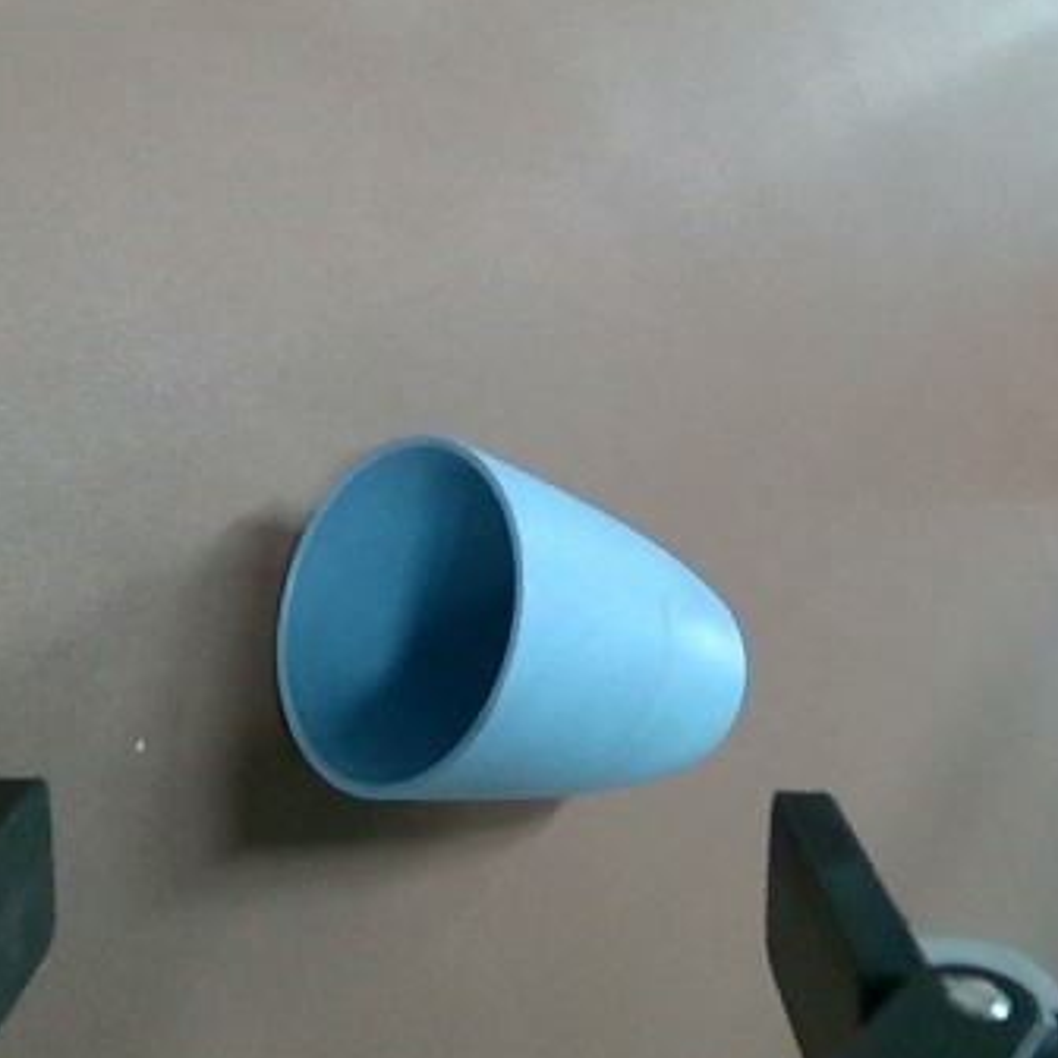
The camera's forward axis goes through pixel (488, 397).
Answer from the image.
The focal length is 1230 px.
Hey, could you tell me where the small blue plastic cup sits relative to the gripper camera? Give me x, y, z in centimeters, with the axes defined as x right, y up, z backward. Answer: (-1.0, -5.9, -30.4)
